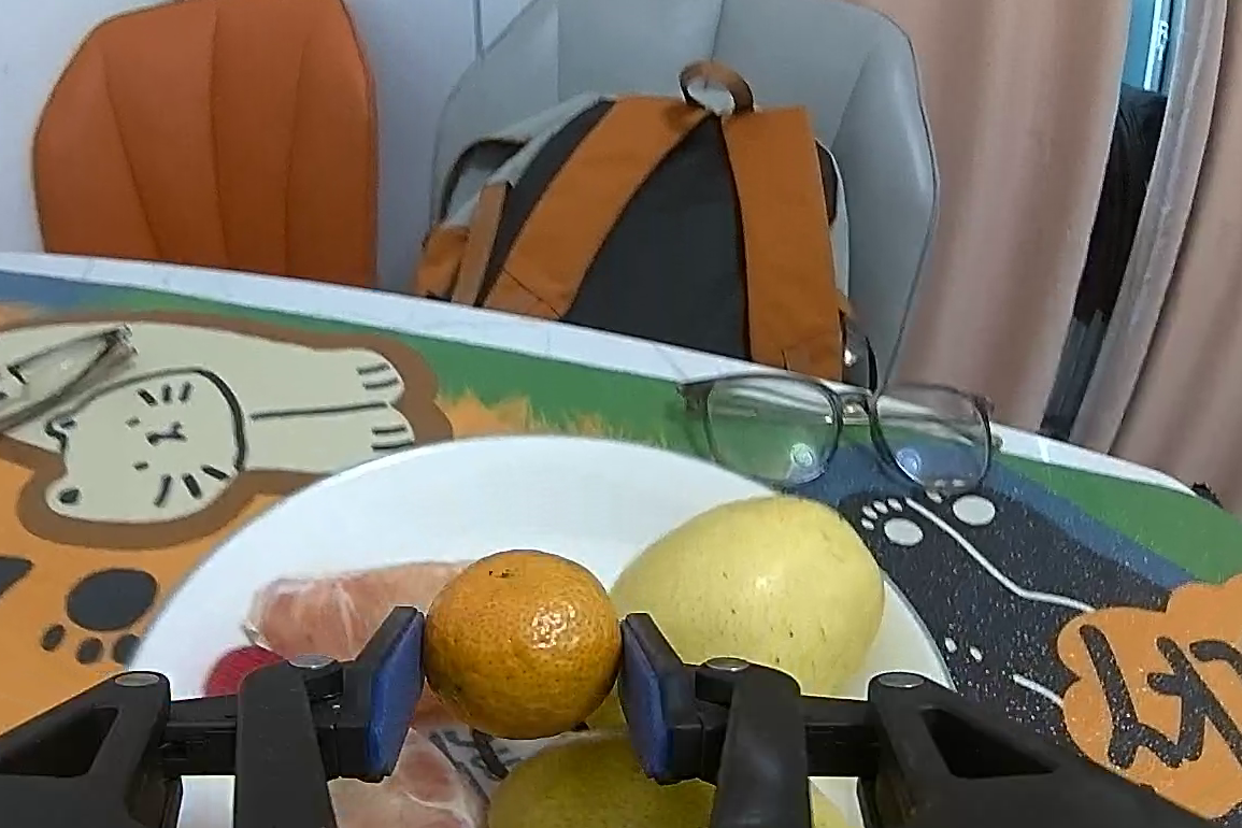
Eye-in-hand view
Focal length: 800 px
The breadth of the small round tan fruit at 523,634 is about 0.033 metres.
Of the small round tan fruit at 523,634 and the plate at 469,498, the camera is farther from the plate.
